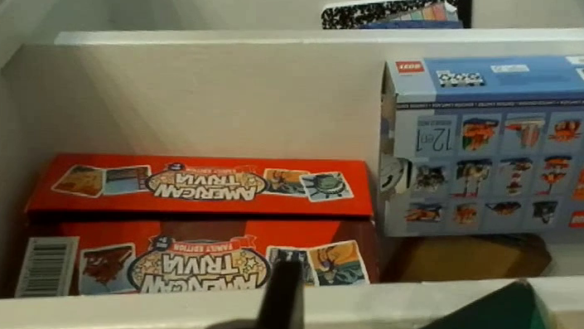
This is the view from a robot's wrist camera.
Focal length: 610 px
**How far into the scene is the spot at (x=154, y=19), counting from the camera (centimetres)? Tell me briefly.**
Approximately 76.5 centimeters.

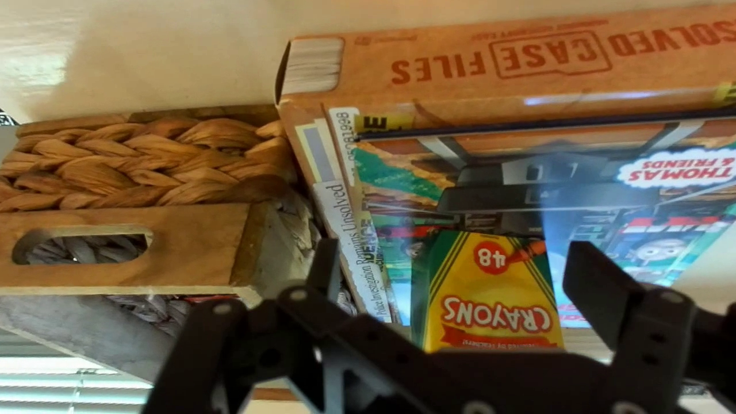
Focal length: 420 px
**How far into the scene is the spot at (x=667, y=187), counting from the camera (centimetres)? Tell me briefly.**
Approximately 21.7 centimeters.

